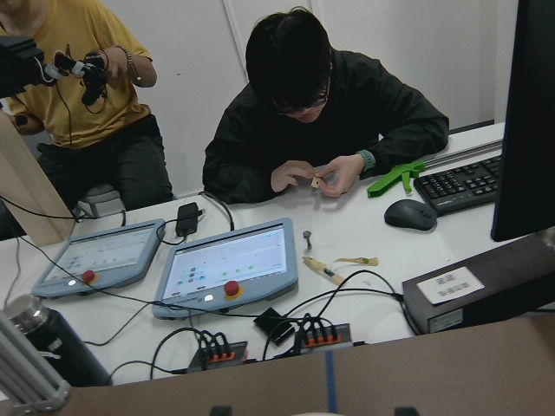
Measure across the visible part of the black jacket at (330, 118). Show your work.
Physical span ≈ 60.8 cm
Endpoints: (207, 146), (424, 97)
Span in pixels = √((424 - 207)² + (146 - 97)²) = 222 px
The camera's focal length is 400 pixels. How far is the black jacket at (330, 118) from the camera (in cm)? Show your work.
Depth = focal length × physical span / span in pixels = 400 × 60.8 / 222 = 109.5 cm
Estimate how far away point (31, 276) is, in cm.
106.2
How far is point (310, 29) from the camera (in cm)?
85.8
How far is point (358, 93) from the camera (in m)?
1.05
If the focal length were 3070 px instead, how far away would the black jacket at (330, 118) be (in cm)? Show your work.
Depth = focal length × physical span / span in pixels = 3070 × 60.8 / 222 = 840.8 cm
